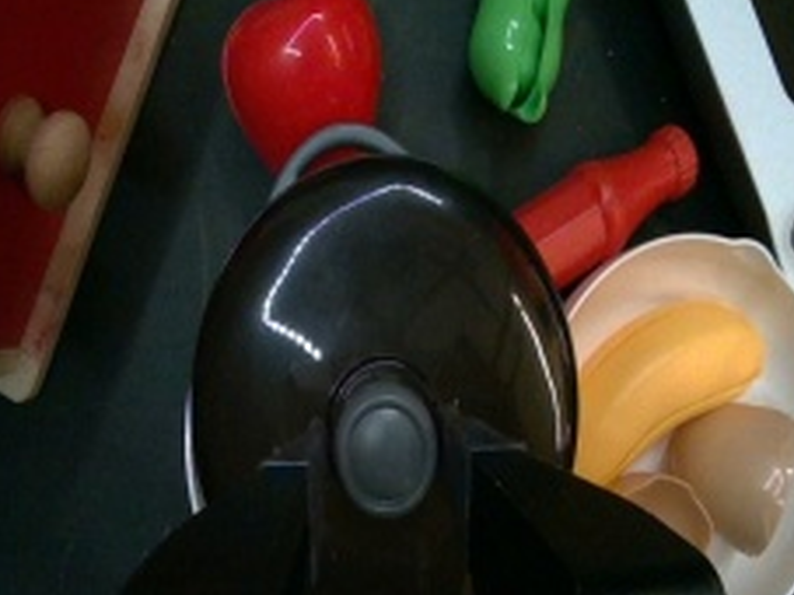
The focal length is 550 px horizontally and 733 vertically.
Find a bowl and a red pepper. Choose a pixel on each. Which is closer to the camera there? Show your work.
Bowl: pixel (718, 281), depth ≈ 20.2 cm
Red pepper: pixel (302, 57), depth ≈ 17.2 cm
Comparison: 17.2 < 20.2
Closer: red pepper
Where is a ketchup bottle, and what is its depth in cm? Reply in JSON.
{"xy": [613, 201], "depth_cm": 19.4}
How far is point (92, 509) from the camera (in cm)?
22.1
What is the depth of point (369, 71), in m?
0.18
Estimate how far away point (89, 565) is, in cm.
22.2
